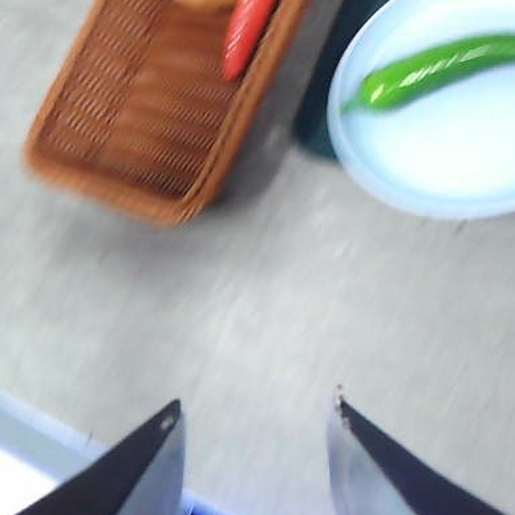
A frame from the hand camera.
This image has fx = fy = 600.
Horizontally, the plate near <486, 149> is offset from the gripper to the right.
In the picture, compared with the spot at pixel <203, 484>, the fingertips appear higher.
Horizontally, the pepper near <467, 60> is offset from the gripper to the right.
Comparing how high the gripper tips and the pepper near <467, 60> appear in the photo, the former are lower.
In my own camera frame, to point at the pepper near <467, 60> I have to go up.
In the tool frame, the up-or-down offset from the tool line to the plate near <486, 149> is 1.9 cm up.
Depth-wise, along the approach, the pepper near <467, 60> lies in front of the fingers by 32.7 cm.
